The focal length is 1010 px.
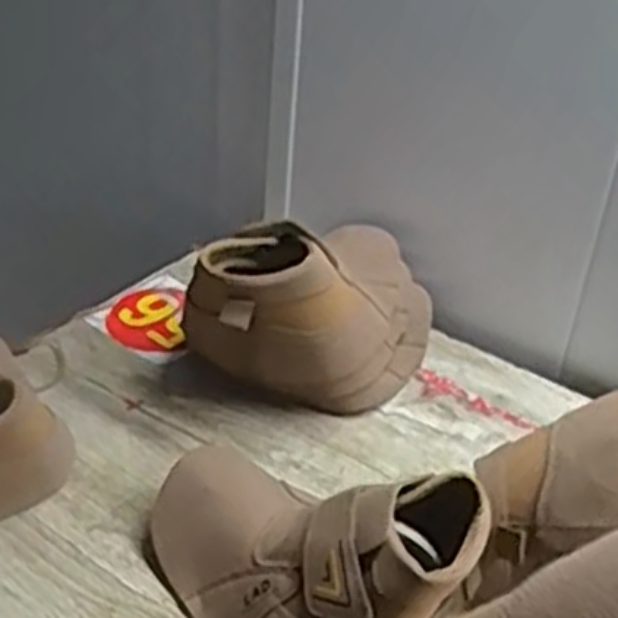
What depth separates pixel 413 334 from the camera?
0.902 meters

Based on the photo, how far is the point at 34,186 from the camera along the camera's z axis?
1.887 m

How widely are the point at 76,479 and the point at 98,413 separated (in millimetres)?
80

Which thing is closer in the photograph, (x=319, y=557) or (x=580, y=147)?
(x=319, y=557)

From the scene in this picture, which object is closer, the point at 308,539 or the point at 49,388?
the point at 308,539

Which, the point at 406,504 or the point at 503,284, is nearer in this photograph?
the point at 406,504

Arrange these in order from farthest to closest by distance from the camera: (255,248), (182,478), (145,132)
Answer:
(145,132)
(255,248)
(182,478)

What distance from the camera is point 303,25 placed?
3.115 feet

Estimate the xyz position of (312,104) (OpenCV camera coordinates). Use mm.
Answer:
(4, -192, 979)

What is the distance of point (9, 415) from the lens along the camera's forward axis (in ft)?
2.091

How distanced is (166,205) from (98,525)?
1.186m

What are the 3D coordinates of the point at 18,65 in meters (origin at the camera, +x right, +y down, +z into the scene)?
(-0.489, -0.408, 1.754)

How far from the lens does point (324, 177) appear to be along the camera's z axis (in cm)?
100.1

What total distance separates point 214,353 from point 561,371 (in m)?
0.321

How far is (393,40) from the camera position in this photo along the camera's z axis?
919 mm

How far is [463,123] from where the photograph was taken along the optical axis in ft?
2.976

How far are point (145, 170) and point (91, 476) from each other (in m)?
1.138

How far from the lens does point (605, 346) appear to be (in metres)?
0.878

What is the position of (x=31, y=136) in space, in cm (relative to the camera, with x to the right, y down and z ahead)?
(-49.2, -30.3, 183.6)

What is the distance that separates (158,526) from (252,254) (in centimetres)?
22.6

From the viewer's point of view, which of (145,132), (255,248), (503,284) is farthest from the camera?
(145,132)

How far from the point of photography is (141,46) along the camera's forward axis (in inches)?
65.79

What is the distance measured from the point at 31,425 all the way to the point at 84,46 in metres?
1.158
